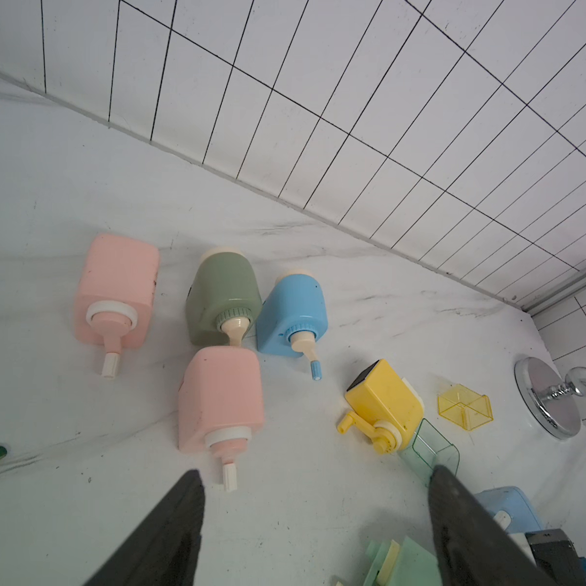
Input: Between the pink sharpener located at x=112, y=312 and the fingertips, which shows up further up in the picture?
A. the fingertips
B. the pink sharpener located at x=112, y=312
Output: B
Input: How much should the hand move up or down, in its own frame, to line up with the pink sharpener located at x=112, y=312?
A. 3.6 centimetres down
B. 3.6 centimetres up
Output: A
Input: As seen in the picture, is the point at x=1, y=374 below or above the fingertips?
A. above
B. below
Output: A
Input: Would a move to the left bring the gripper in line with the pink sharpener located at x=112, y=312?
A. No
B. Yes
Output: B
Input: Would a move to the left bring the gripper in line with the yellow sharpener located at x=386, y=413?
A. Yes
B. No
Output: B
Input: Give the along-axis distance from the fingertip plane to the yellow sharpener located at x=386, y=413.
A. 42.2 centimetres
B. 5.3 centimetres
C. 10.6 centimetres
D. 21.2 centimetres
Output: D
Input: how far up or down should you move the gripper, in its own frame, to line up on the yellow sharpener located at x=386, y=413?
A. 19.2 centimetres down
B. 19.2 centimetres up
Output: A
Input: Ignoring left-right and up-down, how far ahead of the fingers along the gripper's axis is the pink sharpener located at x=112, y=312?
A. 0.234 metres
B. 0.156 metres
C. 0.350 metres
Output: B
